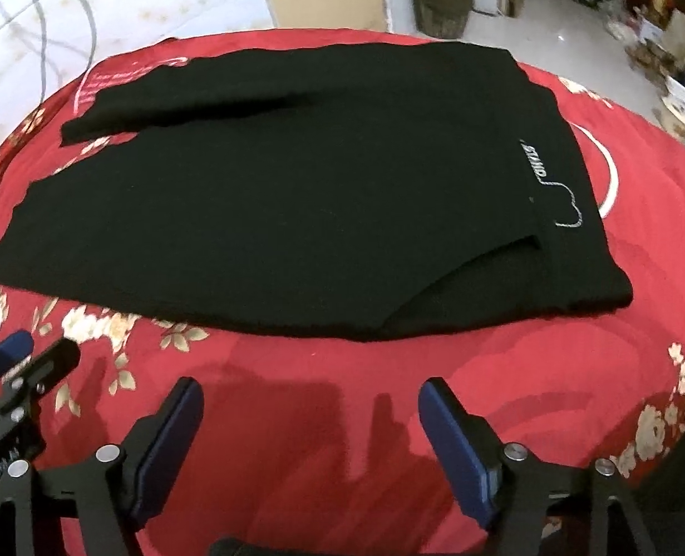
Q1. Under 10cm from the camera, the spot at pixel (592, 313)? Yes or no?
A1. No.

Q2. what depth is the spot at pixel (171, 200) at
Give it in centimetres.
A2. Around 23.5cm.

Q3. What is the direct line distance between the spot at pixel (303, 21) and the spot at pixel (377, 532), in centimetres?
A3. Around 124.7cm.

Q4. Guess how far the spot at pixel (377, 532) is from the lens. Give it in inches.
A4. Around 4.9in.

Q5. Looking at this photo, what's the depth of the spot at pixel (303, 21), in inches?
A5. Around 35.4in.

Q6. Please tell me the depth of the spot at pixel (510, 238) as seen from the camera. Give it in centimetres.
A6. Around 17.5cm.

